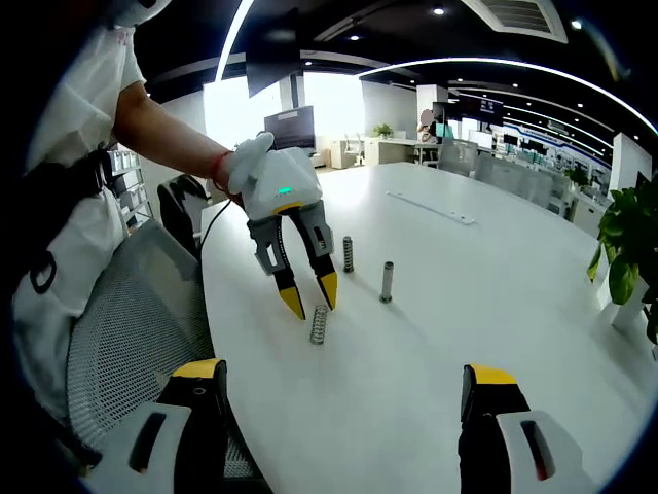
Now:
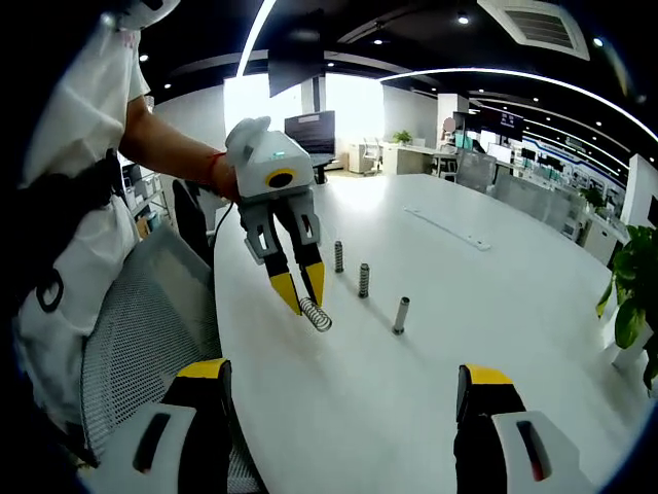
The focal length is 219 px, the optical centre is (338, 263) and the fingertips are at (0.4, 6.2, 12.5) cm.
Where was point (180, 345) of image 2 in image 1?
[170, 339]
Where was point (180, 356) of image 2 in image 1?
[170, 350]
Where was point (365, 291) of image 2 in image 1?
[350, 265]
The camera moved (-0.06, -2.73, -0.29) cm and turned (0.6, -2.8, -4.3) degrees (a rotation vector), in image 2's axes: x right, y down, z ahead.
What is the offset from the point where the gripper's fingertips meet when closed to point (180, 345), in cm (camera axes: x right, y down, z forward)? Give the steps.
Match in image 1: (170, 339)
Lens distortion: too large to triangulate
Estimated depth ≈ 22.3 cm
Right of the camera ≈ -21.4 cm
Down from the camera ≈ 11.1 cm
From the fingertips = (right, down, depth) - fingertips = (-21.4, 11.1, 22.3) - (0.4, 6.2, 12.5) = (-21.8, 4.9, 9.8) cm
Would closing now pinch that exact spot? no
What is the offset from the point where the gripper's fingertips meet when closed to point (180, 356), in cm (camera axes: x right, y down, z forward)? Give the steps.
Match in image 1: (170, 350)
Lens distortion: too large to triangulate
Estimated depth ≈ 20.8 cm
Right of the camera ≈ -20.4 cm
Down from the camera ≈ 12.0 cm
From the fingertips = (right, down, depth) - fingertips = (-20.4, 12.0, 20.8) - (0.4, 6.2, 12.5) = (-20.8, 5.8, 8.3) cm
Would closing now pinch that exact spot? no
